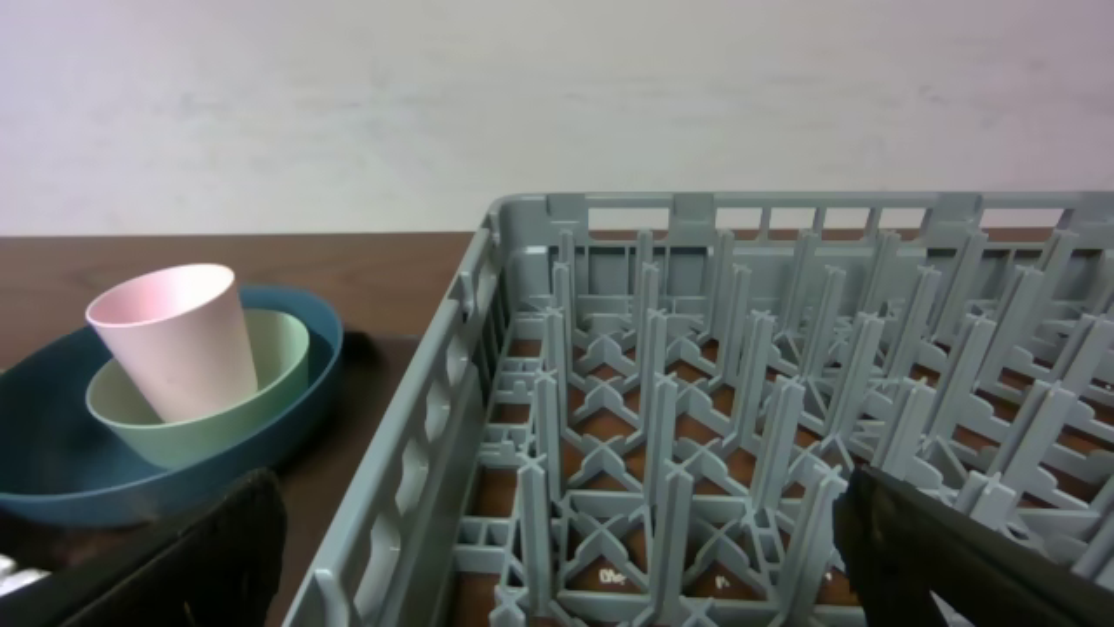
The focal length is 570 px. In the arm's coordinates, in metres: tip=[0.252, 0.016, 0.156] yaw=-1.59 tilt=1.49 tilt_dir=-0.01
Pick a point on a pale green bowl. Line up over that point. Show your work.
Pale green bowl: pixel (171, 444)
Going straight down, the gripper lands: below the picture
Error right in the picture ≈ -0.207 m
Error up in the picture ≈ 0.151 m
Picture right, in the arm's axes = (cos(yaw), sin(yaw)) = (cos(-1.59), sin(-1.59)) = (-0.019, -1.000)
Picture up, in the arm's axes = (-sin(yaw), cos(yaw)) = (1.000, -0.019)
Move = error right × picture right + error up × picture up = -0.207 × (-0.019, -1.000) + 0.151 × (1.000, -0.019) = (0.155, 0.204) m
Target = tip + move = (0.252, 0.016) + (0.155, 0.204) = (0.407, 0.220) m
Length of the move = √(0.155² + 0.204²) = 0.256 m
Lined up to begin with (within 0.02 m)? 0.256 ≥ 0.02, so no
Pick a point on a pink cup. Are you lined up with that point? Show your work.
Pink cup: pixel (199, 328)
Going straight down, the gripper lands: below the picture
Error right in the picture ≈ -0.200 m
Error up in the picture ≈ 0.195 m
Picture right, in the arm's axes = (cos(yaw), sin(yaw)) = (cos(-1.59), sin(-1.59)) = (-0.019, -1.000)
Picture up, in the arm's axes = (-sin(yaw), cos(yaw)) = (1.000, -0.019)
Move = error right × picture right + error up × picture up = -0.200 × (-0.019, -1.000) + 0.195 × (1.000, -0.019) = (0.199, 0.196) m
Target = tip + move = (0.252, 0.016) + (0.199, 0.196) = (0.451, 0.212) m
Length of the move = √(0.199² + 0.196²) = 0.279 m
Lined up (within 0.02 m)? 0.279 ≥ 0.02, so no
